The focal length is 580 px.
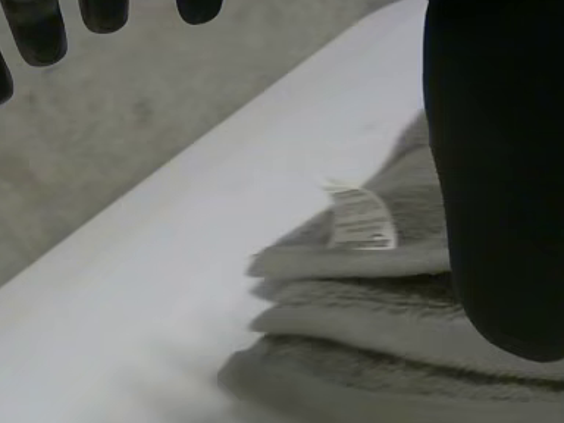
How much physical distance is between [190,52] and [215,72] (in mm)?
44

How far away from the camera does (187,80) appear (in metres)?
0.752

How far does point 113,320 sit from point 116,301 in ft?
0.100

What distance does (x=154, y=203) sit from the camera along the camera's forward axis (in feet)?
2.012

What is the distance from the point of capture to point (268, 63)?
834mm

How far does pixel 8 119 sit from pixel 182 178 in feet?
0.665

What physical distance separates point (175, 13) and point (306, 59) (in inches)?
8.68

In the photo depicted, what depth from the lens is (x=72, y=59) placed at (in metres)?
0.655

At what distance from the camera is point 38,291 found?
0.542m

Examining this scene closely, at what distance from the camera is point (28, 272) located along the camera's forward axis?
1.982 feet

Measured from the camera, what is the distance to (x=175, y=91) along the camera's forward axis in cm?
74.1

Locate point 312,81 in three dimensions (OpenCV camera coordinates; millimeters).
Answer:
(37, -167, 765)

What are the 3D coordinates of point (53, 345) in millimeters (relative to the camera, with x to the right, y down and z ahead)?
(-178, 105, 429)

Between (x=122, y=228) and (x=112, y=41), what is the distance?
0.245 metres

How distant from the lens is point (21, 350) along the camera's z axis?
44.5 centimetres

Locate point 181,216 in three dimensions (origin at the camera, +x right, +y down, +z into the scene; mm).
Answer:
(-96, 5, 544)

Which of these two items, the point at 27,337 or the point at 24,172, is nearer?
the point at 27,337

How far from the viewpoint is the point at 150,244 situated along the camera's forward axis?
51.7 cm

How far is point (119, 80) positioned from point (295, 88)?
0.226 meters
